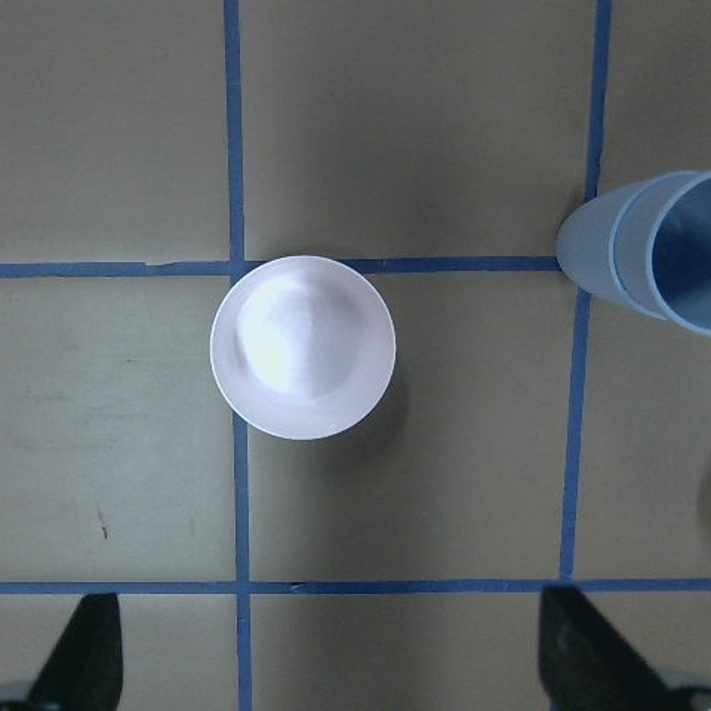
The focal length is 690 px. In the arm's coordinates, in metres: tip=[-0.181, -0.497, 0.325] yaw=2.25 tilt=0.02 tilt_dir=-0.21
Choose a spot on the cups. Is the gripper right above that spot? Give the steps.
Cups: pixel (668, 254)
Going straight down, the gripper lands at: (298, 382)
Gap right in the image ≈ 0.234 m
Gap up in the image ≈ 0.083 m
Image right, in the arm's axes = (cos(yaw), sin(yaw)) = (cos(2.25), sin(2.25)) = (-0.628, 0.778)
Image up, in the arm's axes = (-sin(yaw), cos(yaw)) = (-0.778, -0.628)
Move = gap right × image right + gap up × image up = 0.234 × (-0.628, 0.778) + 0.083 × (-0.778, -0.628) = (-0.212, 0.130) m
Goal = tip + move = (-0.181, -0.497) + (-0.212, 0.130) = (-0.393, -0.367) m
Distance to move = √((-0.212)² + 0.130²) = 0.249 m
Lined up (within 0.02 m)? 0.249 ≥ 0.02, so no
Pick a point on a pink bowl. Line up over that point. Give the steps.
Pink bowl: pixel (302, 345)
Going straight down, the gripper lands at: (298, 382)
Gap right in the image ≈ 0.003 m
Gap up in the image ≈ 0.026 m
Image right, in the arm's axes = (cos(yaw), sin(yaw)) = (cos(2.25), sin(2.25)) = (-0.628, 0.778)
Image up, in the arm's axes = (-sin(yaw), cos(yaw)) = (-0.778, -0.628)
Move = gap right × image right + gap up × image up = 0.003 × (-0.628, 0.778) + 0.026 × (-0.778, -0.628) = (-0.022, -0.014) m
Goal = tip + move = (-0.181, -0.497) + (-0.022, -0.014) = (-0.203, -0.511) m
Distance to move = √((-0.022)² + (-0.014)²) = 0.026 m
Lined up before moving (within 0.02 m)? 0.026 ≥ 0.02, so no
